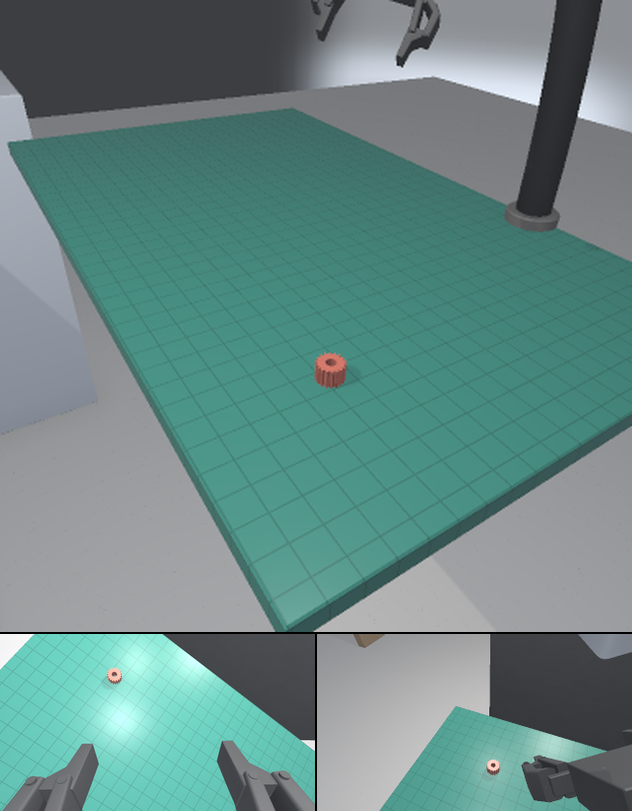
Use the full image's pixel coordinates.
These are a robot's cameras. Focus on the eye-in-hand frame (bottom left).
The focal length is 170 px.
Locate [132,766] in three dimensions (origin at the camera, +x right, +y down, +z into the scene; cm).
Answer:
(-5.9, 10.5, 40.3)

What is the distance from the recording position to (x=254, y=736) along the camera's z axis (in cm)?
47.2

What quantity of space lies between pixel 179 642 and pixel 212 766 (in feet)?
2.54

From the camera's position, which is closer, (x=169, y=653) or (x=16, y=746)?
(x=16, y=746)

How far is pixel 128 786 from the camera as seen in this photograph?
0.40 metres

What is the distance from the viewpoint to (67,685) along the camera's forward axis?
0.39m

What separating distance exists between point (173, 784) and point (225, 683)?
1.001 feet

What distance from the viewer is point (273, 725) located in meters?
0.49

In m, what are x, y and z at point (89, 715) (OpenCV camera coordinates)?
(-0.157, -0.018, 0.397)

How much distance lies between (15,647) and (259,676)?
1515 mm

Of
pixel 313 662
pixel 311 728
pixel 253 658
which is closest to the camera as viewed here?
pixel 313 662

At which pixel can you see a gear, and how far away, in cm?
(113, 673), 40.4 cm

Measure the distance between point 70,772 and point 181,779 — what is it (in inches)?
14.45

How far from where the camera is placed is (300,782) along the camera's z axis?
485 mm

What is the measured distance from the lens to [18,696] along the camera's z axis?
1.224 feet

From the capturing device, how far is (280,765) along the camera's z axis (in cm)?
47.8

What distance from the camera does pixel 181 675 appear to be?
44.9cm

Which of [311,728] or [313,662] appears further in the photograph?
[311,728]
